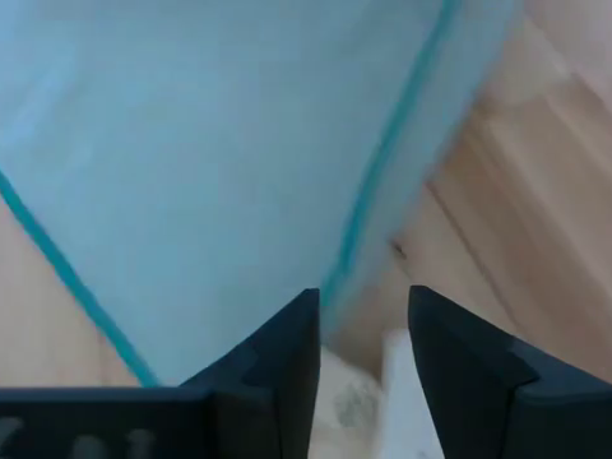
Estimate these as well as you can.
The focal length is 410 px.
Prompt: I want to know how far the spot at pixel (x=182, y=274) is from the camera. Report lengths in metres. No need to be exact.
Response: 0.18m

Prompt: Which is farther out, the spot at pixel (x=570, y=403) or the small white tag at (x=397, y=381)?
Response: the small white tag at (x=397, y=381)

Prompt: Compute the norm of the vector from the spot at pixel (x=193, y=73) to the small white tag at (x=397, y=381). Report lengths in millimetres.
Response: 170mm

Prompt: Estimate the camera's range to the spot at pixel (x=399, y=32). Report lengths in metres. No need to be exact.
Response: 0.19m

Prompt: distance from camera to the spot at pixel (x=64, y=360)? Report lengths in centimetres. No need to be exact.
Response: 18cm

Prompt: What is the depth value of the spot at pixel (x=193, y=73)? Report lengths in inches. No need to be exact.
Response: 8in

